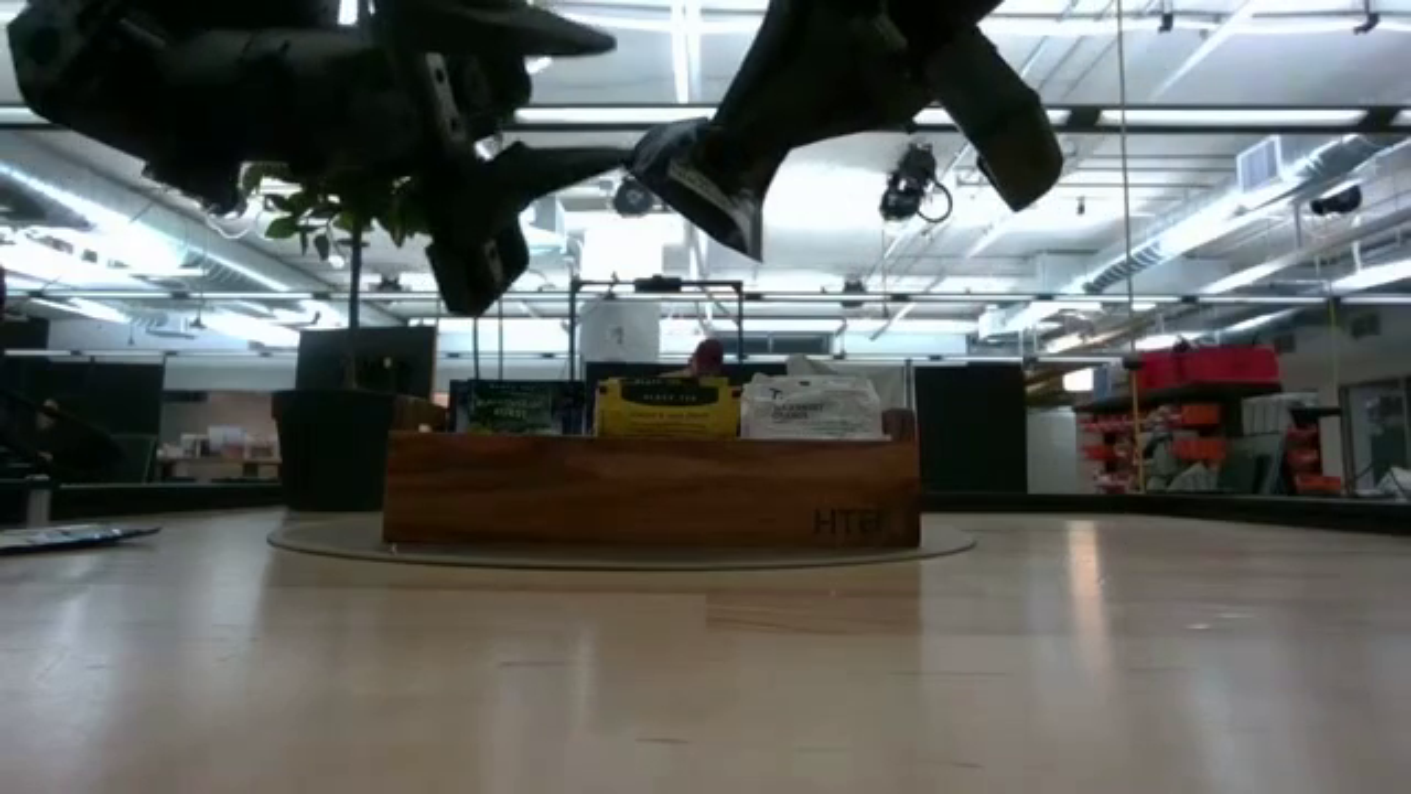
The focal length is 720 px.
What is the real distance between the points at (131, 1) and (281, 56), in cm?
8.2
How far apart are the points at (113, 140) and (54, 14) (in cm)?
5.2
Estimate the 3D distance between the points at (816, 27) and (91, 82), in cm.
31.4
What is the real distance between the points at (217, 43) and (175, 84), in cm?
2.6
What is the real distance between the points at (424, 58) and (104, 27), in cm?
14.5
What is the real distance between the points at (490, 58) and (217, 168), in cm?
13.7
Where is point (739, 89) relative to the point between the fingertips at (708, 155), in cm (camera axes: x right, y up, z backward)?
1.2, 2.0, 1.6
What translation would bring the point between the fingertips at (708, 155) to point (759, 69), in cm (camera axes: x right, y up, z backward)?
1.9, 2.6, 2.2
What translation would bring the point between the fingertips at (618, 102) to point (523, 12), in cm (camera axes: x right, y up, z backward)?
-3.3, 2.8, 1.3
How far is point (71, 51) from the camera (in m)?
0.302
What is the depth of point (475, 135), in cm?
35.7
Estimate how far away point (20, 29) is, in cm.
31.0
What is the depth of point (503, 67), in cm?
34.9
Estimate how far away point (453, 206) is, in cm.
29.3
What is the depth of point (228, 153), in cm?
32.1
